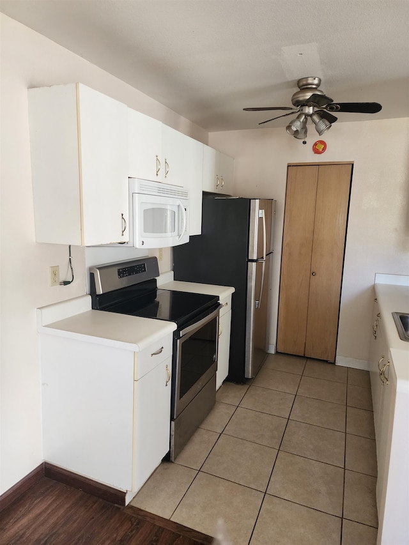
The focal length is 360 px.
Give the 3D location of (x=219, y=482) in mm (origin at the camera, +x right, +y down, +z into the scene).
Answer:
(86, 1207, 2096)

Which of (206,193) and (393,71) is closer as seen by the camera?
(393,71)

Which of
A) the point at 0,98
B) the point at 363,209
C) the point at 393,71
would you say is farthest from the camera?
the point at 363,209

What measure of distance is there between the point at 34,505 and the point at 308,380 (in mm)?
2393

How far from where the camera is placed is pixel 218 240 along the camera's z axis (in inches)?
123

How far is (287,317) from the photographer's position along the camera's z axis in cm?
387

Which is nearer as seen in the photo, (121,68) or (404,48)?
(404,48)

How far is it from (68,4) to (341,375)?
346 centimetres

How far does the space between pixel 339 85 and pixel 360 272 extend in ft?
5.74

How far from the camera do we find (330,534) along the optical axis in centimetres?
177

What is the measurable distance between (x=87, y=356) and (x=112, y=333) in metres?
0.18

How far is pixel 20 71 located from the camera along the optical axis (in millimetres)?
1731

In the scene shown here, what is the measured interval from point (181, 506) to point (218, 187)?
255cm

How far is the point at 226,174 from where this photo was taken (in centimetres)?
360

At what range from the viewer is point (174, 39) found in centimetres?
185

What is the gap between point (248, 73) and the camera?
89.0 inches

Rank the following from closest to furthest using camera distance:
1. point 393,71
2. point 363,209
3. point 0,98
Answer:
1. point 0,98
2. point 393,71
3. point 363,209

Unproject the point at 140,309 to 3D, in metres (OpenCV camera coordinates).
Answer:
(-0.41, 0.24, 2.35)

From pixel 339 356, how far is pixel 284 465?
1.75 m

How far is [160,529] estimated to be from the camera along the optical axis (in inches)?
69.6

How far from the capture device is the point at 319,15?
160 centimetres

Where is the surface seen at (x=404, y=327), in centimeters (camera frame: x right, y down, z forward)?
(124, 34, 226)

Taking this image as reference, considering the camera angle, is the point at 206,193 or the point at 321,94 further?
the point at 206,193
